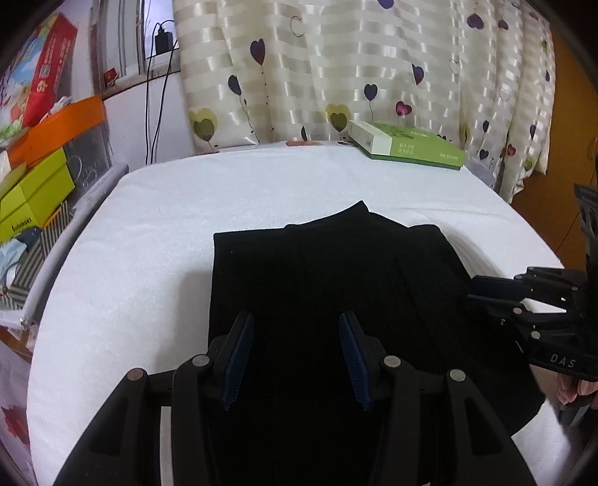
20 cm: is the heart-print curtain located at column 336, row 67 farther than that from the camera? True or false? true
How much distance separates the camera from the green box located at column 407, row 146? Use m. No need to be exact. approximately 0.35 m
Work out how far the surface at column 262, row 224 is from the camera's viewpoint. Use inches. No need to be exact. approximately 9 in
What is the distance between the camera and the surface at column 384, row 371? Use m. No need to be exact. approximately 0.07 m
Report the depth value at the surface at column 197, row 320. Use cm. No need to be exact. approximately 15 cm
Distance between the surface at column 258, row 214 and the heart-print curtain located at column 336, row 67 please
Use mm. approximately 433 mm
